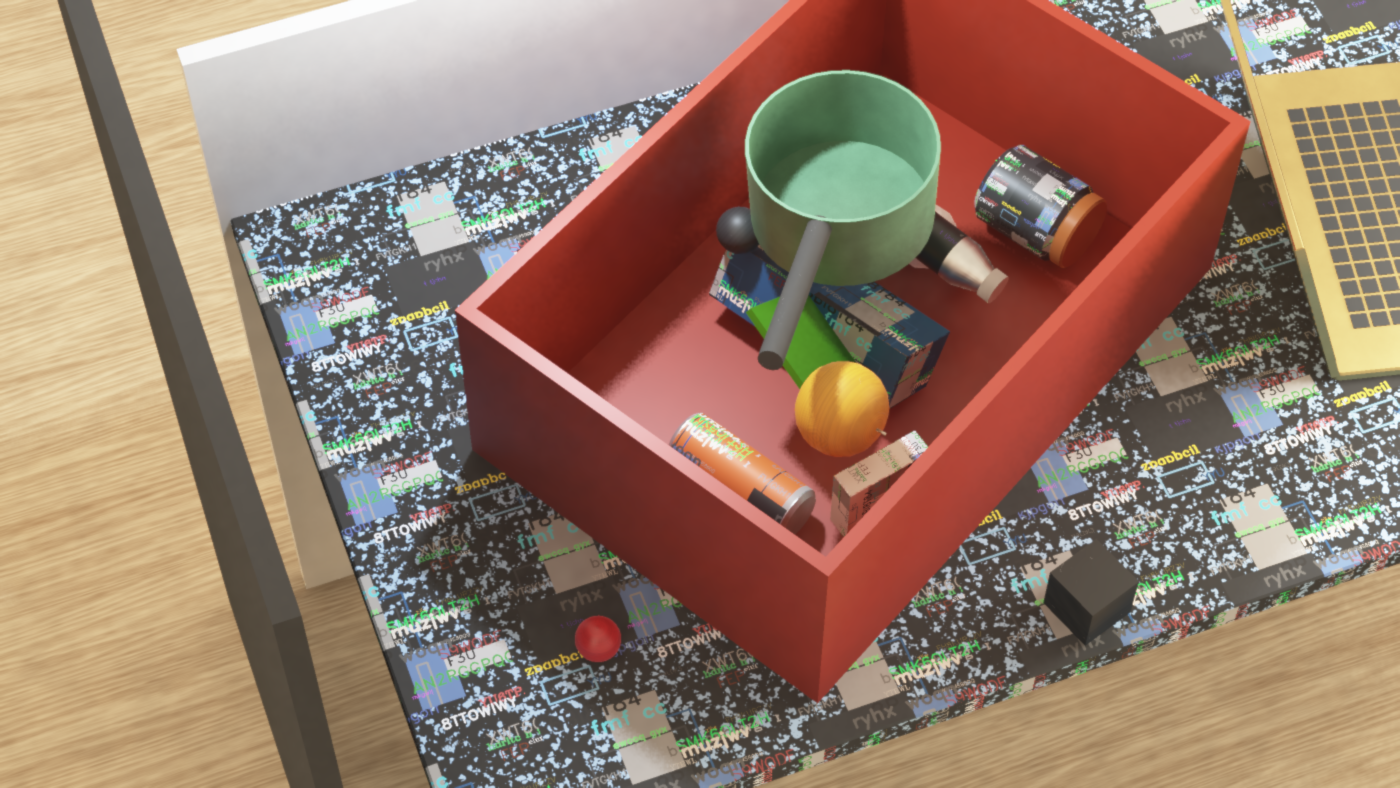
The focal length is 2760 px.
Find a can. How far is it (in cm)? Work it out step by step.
Pixel: (745, 471)
Endpoints: (681, 425), (809, 516)
Size in pixels = √((809 - 681)² + (516 - 425)²) = 157 px
True size ≈ 14.1 cm
Distance = focal length × true size / size in pixels = 2760 × 14.1 / 157 = 247.9 cm
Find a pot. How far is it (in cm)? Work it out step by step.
Pixel: (838, 186)
Endpoints: (752, 223), (934, 212)
Size in pixels = √((934 - 752)² + (223 - 212)²) = 182 px
True size ≈ 15.9 cm
Distance = focal length × true size / size in pixels = 2760 × 15.9 / 182 = 241.1 cm
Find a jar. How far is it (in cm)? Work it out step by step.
Pixel: (1040, 206)
Endpoints: (987, 172), (1092, 239)
Size in pixels = √((1092 - 987)² + (239 - 172)²) = 125 px
True size ≈ 11.8 cm
Distance = focal length × true size / size in pixels = 2760 × 11.8 / 125 = 260.5 cm
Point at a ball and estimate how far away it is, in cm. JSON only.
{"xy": [597, 638], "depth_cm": 235.5}
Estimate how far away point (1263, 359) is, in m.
2.56
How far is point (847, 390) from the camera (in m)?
2.34
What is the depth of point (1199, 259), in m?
2.56
